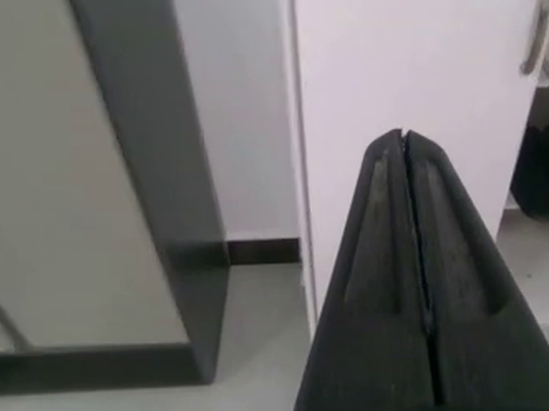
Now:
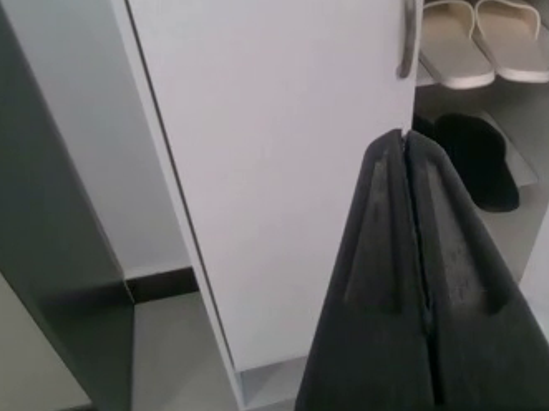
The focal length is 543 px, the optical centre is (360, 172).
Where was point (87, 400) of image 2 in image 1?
[186, 338]
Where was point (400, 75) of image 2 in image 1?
[524, 71]
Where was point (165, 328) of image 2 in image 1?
[256, 293]
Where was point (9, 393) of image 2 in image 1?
[123, 320]
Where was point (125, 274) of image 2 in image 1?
[227, 235]
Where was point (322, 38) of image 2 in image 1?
[457, 28]
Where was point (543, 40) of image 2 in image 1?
out of view
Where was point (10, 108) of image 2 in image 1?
[162, 67]
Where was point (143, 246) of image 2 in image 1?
[247, 212]
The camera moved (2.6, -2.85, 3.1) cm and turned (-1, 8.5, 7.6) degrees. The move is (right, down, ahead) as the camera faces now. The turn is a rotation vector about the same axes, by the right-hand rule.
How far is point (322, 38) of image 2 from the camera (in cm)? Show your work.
In image 1: (457, 28)
Lens distortion: small
Without the rotation = (457, 28) rotated by (1, -8.5, -7.6) degrees = (356, 14)
Shift in x = 356 − 322 = 34 px
Pixels from centre = 356 − 360 = -4 px
Depth = (focal length × move right − pixels from centre × move ahead) / shift = (543 × 2.6 − (-4) × 3.1) / 34 = (1411.8 − (-12.4)) / 34 = 1424.2 / 34 = 41.9 cm
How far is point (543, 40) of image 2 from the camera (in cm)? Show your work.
In image 1: out of view, so can't triangulate
Depth by eye ≈ 57.9 cm
